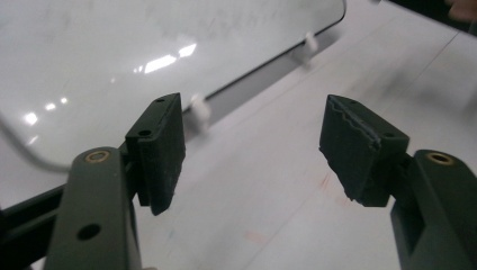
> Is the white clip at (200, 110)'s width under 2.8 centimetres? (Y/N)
Y
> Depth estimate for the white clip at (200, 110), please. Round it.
~8 inches
